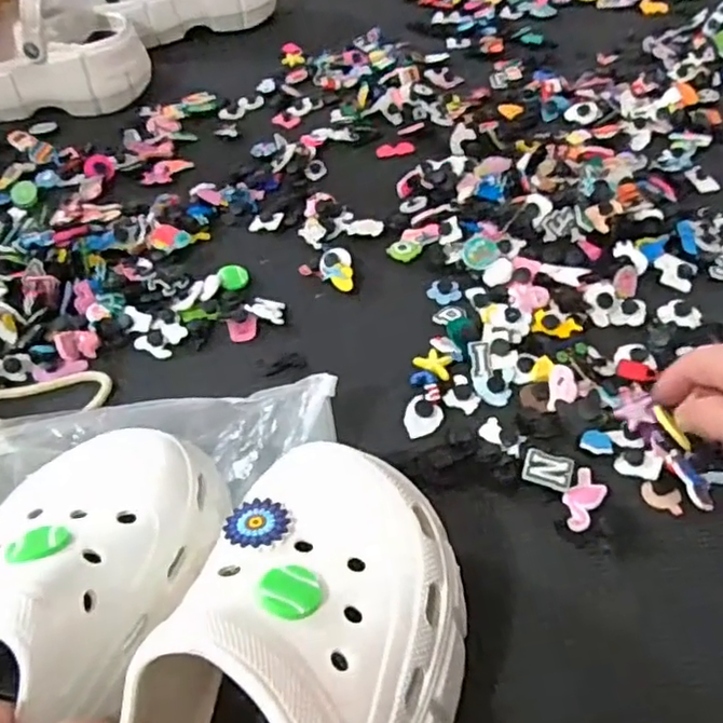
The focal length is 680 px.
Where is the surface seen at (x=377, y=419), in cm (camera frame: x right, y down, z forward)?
(1.0, 3.7, 43.4)

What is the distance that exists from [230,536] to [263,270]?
0.968 ft

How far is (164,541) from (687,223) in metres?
0.45

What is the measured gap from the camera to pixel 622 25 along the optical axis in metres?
0.81

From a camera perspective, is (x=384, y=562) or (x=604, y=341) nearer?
(x=384, y=562)

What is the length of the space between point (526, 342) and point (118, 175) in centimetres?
40.8

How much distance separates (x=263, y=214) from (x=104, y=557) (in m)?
0.37

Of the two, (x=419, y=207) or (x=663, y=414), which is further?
(x=419, y=207)

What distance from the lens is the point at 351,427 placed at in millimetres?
429

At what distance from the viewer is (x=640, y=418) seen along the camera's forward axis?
1.287 ft

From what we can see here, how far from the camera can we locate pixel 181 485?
318mm

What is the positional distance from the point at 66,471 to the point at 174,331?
18.3 cm

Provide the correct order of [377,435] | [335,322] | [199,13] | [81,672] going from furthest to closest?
[199,13] → [335,322] → [377,435] → [81,672]

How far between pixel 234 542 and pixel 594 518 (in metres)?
0.20

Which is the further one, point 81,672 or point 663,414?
point 663,414

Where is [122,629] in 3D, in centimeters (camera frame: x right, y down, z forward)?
(-9.6, 10.7, 27.3)

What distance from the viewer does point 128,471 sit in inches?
12.33

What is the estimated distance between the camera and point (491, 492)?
387 millimetres

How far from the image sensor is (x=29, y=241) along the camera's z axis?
0.54 metres

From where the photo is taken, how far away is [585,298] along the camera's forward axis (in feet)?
1.56

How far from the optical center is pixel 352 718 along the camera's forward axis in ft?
0.75

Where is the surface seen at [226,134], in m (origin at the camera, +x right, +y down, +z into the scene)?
(-0.133, -0.223, 0.670)

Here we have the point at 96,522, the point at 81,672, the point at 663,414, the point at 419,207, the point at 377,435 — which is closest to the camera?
the point at 81,672
